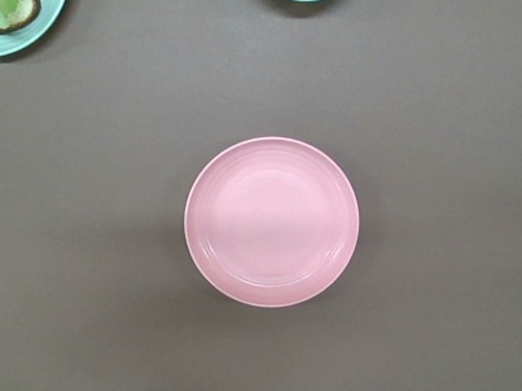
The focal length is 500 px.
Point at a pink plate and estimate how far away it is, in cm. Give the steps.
Location: (270, 207)
Edge pixels: (184, 222), (358, 222)
Size in pixels = 358 - 184 = 174 px
True size ~ 19.6 cm
Depth = focal length * true size / size in pixels = 500 * 19.6 / 174 = 56.3 cm
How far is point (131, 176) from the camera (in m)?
0.581
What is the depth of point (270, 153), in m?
0.566
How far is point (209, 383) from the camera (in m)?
0.631
